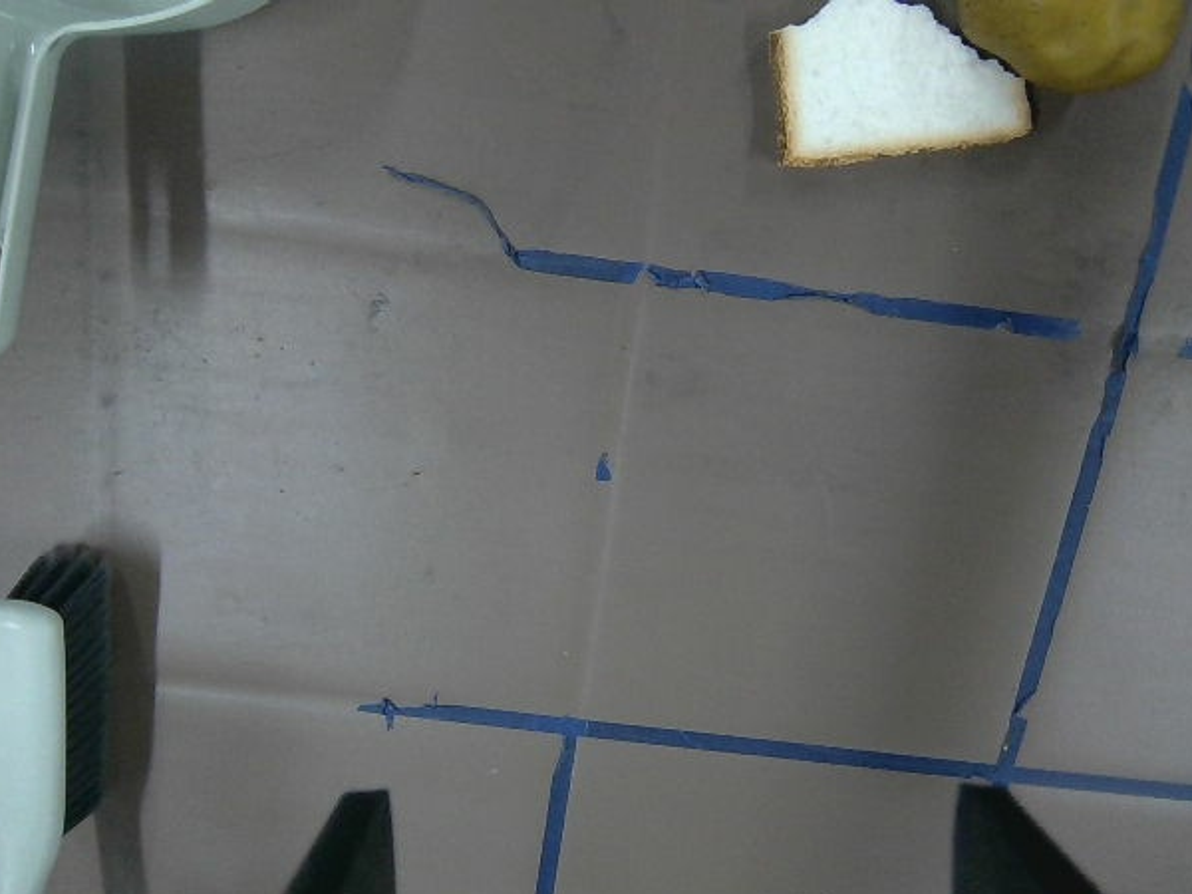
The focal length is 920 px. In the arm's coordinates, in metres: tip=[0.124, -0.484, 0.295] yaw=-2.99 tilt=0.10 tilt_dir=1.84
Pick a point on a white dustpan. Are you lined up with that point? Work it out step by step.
White dustpan: pixel (16, 40)
Going straight down, the gripper lands at: (619, 469)
Error right in the image ≈ -0.230 m
Error up in the image ≈ 0.188 m
Image right, in the arm's axes = (cos(yaw), sin(yaw)) = (cos(-2.99), sin(-2.99)) = (-0.989, -0.151)
Image up, in the arm's axes = (-sin(yaw), cos(yaw)) = (0.151, -0.989)
Move = error right · image right + error up · image up = -0.230 · (-0.989, -0.151) + 0.188 · (0.151, -0.989) = (0.256, -0.151) m
New position = tip + move = (0.124, -0.484) + (0.256, -0.151) = (0.380, -0.635) m
Distance to move = √(0.256² + (-0.151)²) = 0.297 m
Lined up (within 0.02 m)? 0.297 ≥ 0.02, so no
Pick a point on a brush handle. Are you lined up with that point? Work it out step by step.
Brush handle: pixel (16, 634)
Going straight down, the gripper lands at: (619, 469)
Error right in the image ≈ -0.273 m
Error up in the image ≈ -0.056 m
Image right, in the arm's axes = (cos(yaw), sin(yaw)) = (cos(-2.99), sin(-2.99)) = (-0.989, -0.151)
Image up, in the arm's axes = (-sin(yaw), cos(yaw)) = (0.151, -0.989)
Move = error right · image right + error up · image up = -0.273 · (-0.989, -0.151) + (-0.056) · (0.151, -0.989) = (0.262, 0.097) m
New position = tip + move = (0.124, -0.484) + (0.262, 0.097) = (0.386, -0.387) m
Distance to move = √(0.262² + 0.097²) = 0.279 m
Lined up (within 0.02 m)? 0.279 ≥ 0.02, so no
